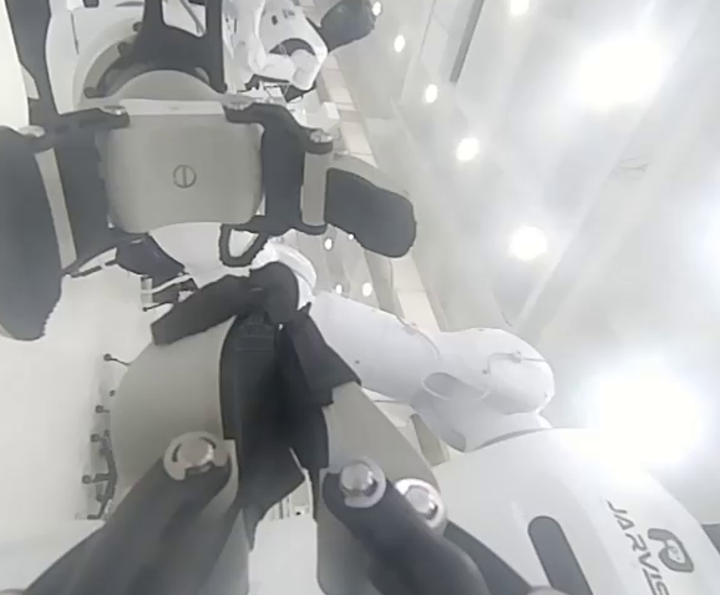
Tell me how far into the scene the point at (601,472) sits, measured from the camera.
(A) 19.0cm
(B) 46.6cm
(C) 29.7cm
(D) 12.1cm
(B) 46.6cm

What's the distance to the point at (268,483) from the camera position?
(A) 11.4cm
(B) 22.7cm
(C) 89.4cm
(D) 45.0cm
(A) 11.4cm

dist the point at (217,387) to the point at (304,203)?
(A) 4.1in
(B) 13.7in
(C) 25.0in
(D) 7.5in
(A) 4.1in

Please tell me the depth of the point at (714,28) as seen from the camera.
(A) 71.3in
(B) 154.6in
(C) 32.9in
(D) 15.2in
(B) 154.6in

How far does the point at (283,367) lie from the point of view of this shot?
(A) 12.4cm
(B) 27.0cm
(A) 12.4cm

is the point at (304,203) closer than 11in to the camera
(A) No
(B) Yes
(B) Yes

